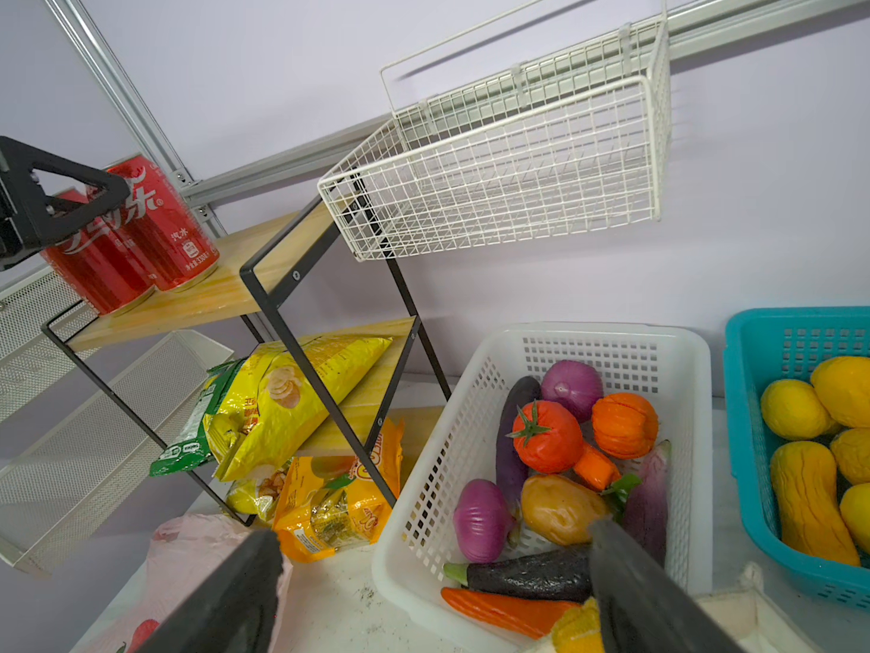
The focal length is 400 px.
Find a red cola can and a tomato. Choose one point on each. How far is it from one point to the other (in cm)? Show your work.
Red cola can: at (156, 227), depth ~ 36.4 cm
Tomato: at (545, 430), depth ~ 42.8 cm
Difference in the image plane ~ 41.8 cm
Depth difference = 42.8 - 36.4 = 6.4 cm
Total distance = sqrt(difference in the image plane**2 + depth difference**2) = sqrt(41.8**2 + 6.4**2) = 42.3 cm
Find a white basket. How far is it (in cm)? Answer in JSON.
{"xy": [647, 361], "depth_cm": 47.6}
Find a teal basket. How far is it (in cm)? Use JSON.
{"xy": [778, 343], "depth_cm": 42.4}
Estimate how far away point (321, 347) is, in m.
0.45
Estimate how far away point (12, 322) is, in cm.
52.1
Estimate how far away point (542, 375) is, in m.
0.56
